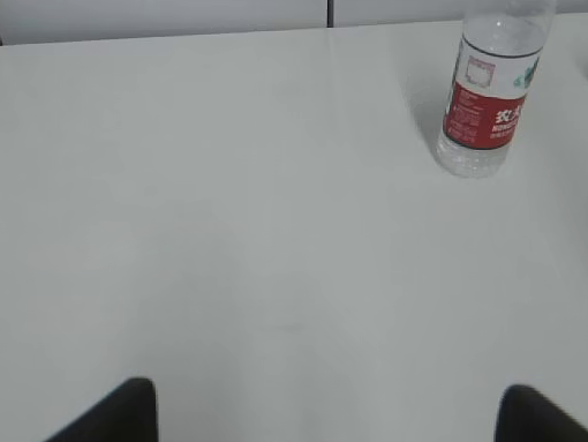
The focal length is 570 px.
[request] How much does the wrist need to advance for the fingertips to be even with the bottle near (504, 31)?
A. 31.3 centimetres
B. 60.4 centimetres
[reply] A. 31.3 centimetres
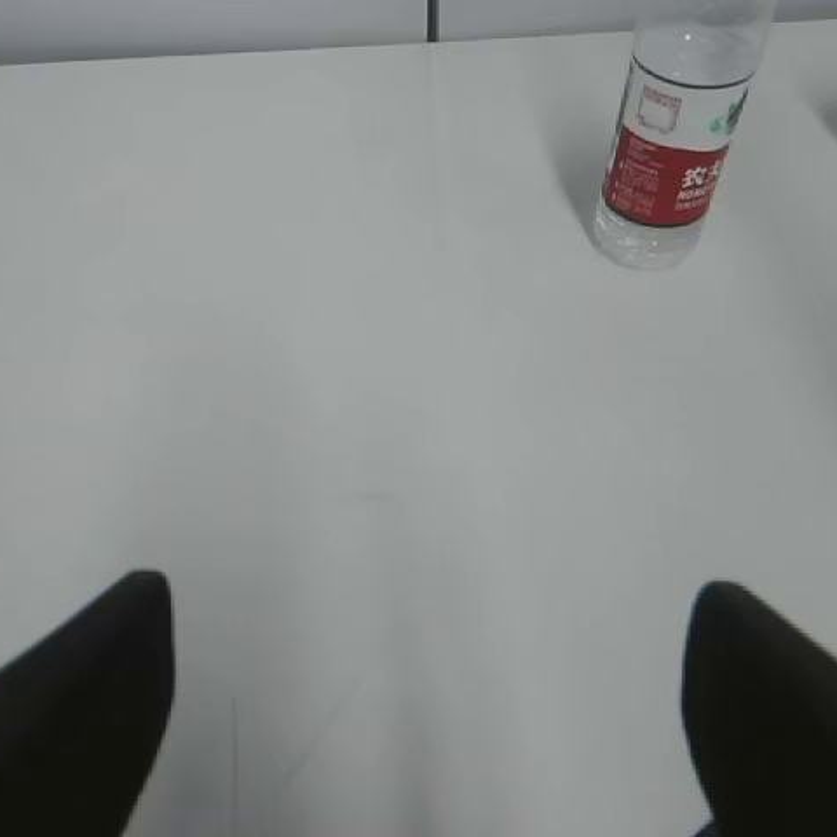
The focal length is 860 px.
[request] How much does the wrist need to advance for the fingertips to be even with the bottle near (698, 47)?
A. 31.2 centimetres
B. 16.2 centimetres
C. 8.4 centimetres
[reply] A. 31.2 centimetres
